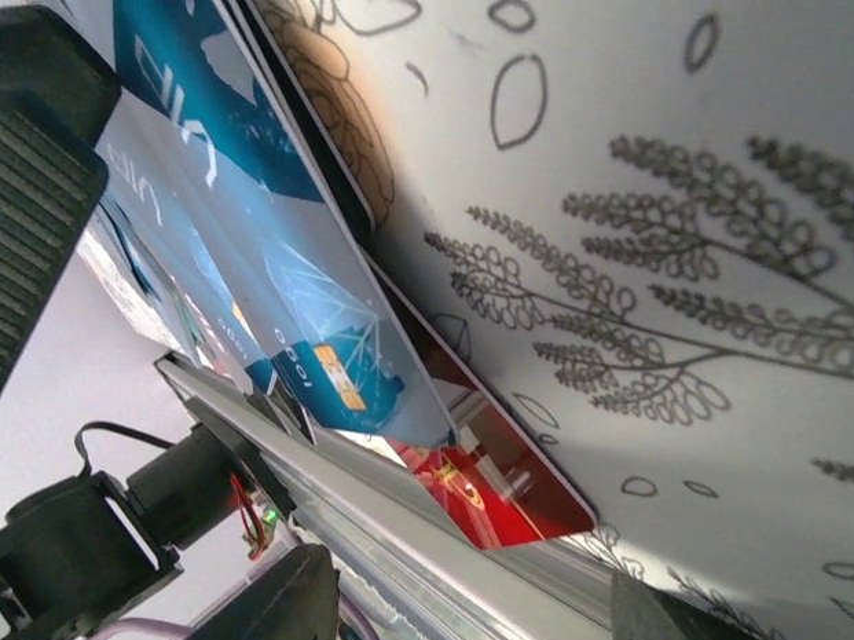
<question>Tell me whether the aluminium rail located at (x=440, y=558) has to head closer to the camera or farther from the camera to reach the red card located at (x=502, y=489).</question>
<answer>closer</answer>
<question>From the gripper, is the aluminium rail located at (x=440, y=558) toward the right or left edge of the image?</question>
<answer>left</answer>
